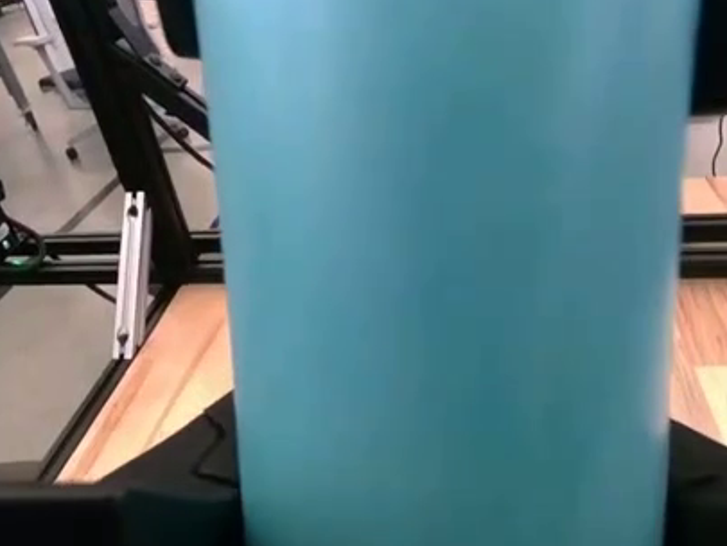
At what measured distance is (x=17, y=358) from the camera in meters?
1.804

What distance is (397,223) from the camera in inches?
1.90

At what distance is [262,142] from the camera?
52mm

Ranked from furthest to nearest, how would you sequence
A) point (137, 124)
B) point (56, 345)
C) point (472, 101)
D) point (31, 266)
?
point (56, 345) → point (31, 266) → point (137, 124) → point (472, 101)

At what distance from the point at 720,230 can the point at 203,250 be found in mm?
500

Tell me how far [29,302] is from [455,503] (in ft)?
7.650

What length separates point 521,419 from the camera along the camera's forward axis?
0.051 metres

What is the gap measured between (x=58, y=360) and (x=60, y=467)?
60.42 inches

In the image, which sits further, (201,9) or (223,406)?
(223,406)

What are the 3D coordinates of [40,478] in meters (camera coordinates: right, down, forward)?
(-0.233, 0.148, 0.415)

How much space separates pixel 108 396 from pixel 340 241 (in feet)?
1.588

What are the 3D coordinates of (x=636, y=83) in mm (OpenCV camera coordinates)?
(23, -16, 48)

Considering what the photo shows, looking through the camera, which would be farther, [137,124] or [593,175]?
[137,124]

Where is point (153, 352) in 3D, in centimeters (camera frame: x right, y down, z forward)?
(-18.6, 7.0, 51.2)

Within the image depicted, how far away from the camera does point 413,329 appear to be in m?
0.050

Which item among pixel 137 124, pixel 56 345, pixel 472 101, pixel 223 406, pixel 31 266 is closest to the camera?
pixel 472 101

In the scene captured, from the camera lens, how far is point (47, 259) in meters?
0.651

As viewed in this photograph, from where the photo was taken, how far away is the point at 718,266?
1.621 ft

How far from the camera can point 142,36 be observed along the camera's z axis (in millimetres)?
467

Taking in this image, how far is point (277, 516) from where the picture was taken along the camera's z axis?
5.8 centimetres

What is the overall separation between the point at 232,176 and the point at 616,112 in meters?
0.035

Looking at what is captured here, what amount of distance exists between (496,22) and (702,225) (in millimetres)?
573
